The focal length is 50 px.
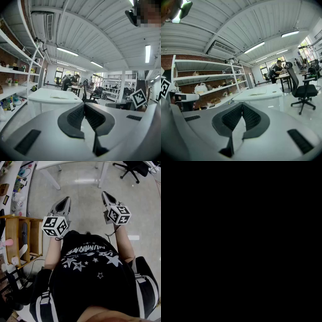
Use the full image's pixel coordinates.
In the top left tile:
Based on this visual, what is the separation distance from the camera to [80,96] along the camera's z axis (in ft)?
11.056

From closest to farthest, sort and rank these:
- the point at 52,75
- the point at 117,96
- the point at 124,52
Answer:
the point at 124,52
the point at 117,96
the point at 52,75

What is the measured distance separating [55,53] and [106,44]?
361.7 cm

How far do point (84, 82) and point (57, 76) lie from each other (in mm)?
4285

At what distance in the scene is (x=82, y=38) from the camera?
5.471 feet

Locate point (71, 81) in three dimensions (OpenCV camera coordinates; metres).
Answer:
(-0.491, 0.042, 2.491)

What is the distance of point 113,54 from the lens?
2078 mm

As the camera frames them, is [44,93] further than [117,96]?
No

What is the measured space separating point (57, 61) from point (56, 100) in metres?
5.131

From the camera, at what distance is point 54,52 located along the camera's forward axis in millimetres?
3065

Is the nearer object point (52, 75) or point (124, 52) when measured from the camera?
point (124, 52)

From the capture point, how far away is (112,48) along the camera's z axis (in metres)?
1.704

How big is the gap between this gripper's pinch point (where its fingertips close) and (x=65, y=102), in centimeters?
62.3

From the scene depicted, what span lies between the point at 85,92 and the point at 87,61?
3.124 m

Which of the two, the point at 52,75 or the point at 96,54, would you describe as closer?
the point at 96,54

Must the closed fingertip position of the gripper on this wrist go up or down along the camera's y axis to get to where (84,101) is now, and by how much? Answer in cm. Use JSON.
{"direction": "down", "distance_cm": 57.2}

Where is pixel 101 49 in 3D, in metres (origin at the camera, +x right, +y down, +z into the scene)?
(1.074, -1.622, 2.035)

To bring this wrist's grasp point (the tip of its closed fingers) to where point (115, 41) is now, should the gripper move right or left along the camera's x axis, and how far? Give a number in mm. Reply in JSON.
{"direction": "right", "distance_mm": 1367}

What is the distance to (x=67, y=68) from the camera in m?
4.998

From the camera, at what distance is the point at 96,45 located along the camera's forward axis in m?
1.913

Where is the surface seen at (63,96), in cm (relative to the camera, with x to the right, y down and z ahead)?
(-29.6, 28.3, 77.4)

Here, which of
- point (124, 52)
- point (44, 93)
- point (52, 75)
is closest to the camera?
point (44, 93)

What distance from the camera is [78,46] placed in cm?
222.2

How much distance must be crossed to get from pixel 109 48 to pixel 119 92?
3260mm

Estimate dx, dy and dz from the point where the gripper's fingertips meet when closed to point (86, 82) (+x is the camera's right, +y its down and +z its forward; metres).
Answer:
(0.163, 0.011, 1.336)

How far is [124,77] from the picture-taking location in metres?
2.843

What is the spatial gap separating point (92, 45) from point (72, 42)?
101.6cm
